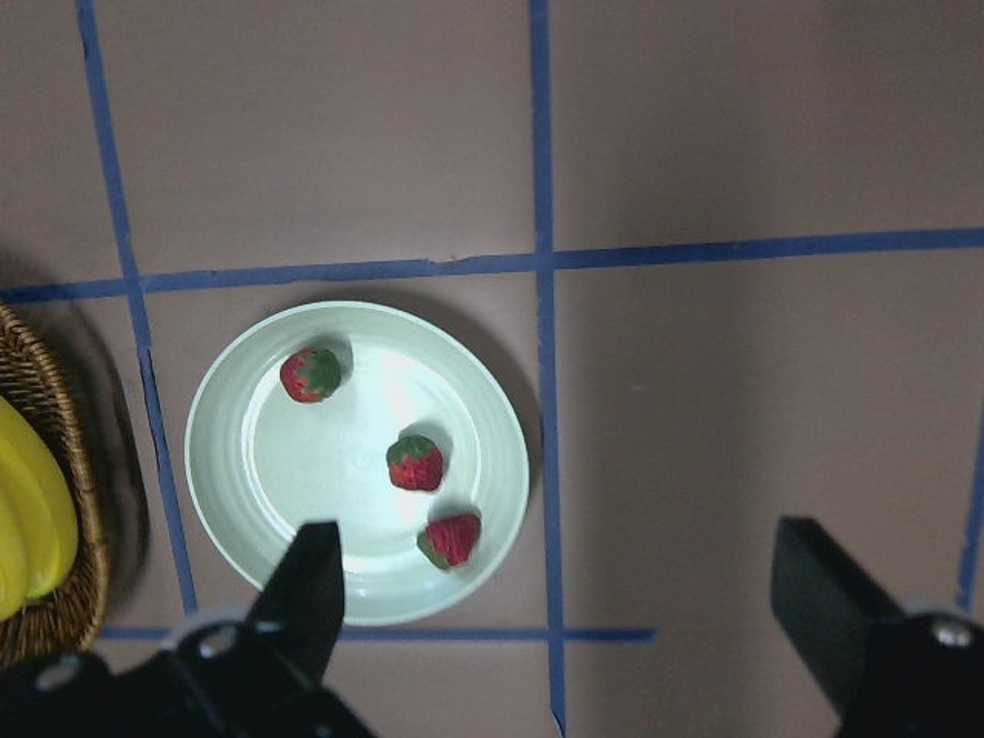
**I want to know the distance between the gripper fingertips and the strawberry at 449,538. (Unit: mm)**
254mm.

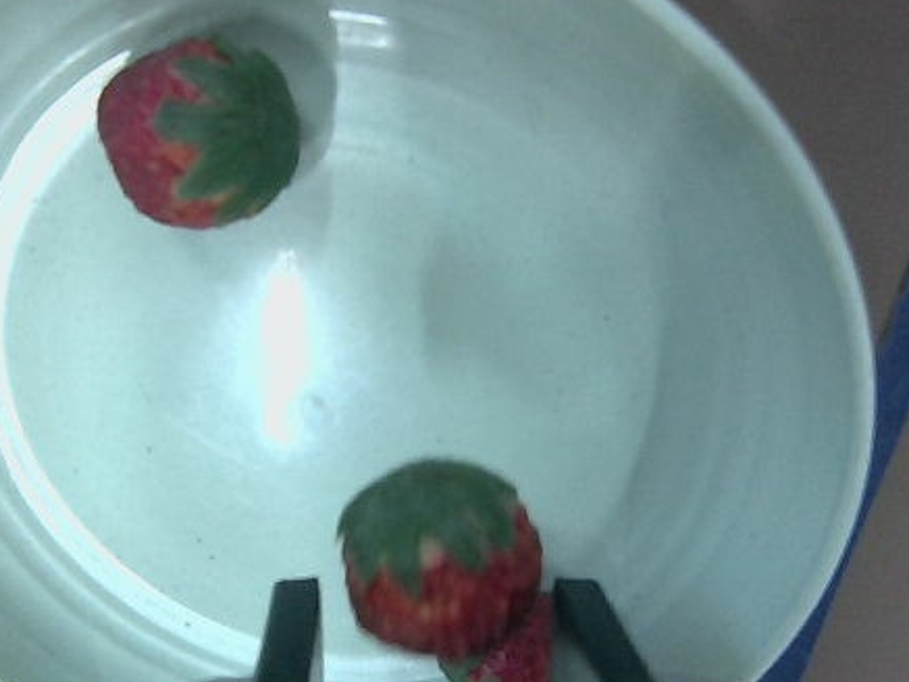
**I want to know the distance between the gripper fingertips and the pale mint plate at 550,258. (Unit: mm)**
71mm.

